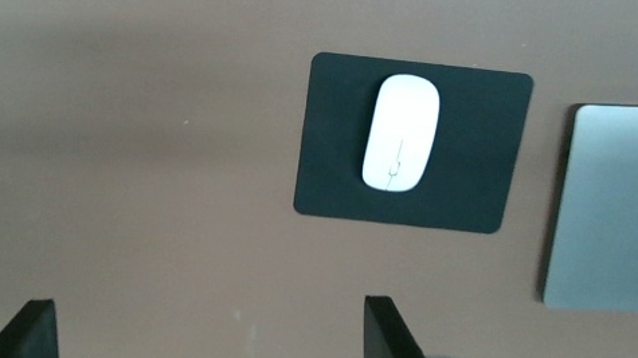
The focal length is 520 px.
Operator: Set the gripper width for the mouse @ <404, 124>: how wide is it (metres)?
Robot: It measures about 0.059 m.
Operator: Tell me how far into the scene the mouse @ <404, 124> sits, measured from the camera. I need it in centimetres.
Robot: I'd say 47.4 cm.
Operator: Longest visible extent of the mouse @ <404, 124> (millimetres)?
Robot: close to 111 mm
